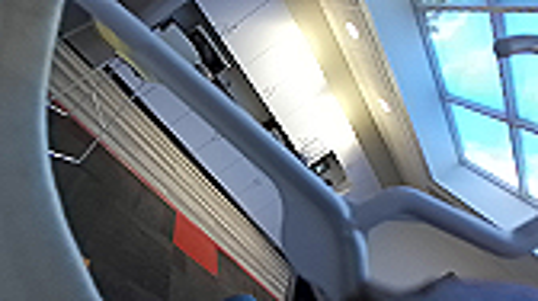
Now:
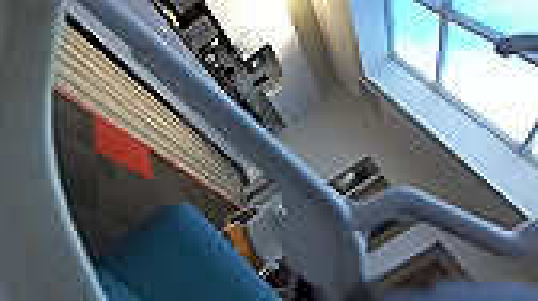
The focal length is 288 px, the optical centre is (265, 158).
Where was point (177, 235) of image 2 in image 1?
out of view
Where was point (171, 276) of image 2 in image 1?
out of view
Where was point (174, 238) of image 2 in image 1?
out of view
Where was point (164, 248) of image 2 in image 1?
out of view
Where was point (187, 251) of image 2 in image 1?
out of view
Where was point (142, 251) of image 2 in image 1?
out of view
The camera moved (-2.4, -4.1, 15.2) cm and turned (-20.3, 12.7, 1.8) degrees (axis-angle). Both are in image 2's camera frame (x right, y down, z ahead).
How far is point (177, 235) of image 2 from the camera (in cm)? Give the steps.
Match in image 1: out of view, so can't triangulate
Depth ≈ 108.0 cm
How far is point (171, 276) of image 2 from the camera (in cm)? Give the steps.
Match in image 1: out of view, so can't triangulate
Depth ≈ 110.2 cm
